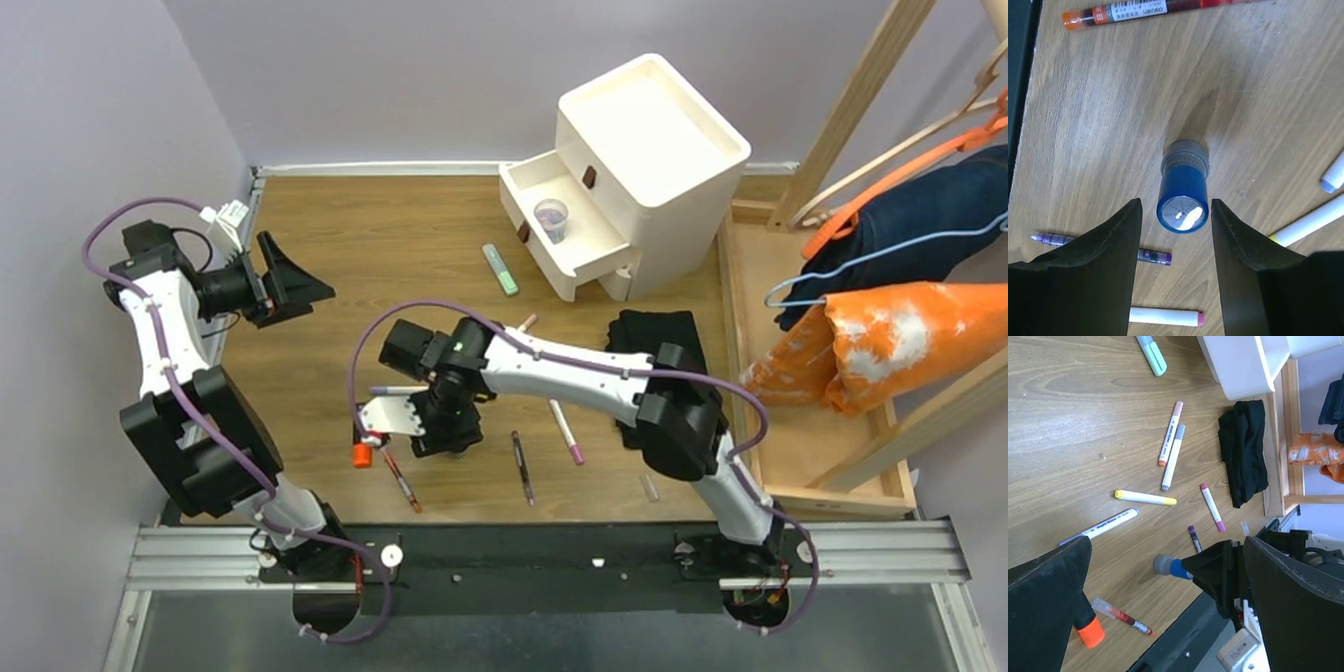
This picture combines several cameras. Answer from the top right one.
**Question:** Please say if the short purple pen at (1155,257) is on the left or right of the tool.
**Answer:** Left

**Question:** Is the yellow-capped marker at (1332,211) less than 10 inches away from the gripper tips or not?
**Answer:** Yep

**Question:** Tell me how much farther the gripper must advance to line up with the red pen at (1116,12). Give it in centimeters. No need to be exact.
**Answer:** 8 centimeters

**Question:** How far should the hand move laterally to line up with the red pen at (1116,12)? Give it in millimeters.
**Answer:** Left: 32 millimeters

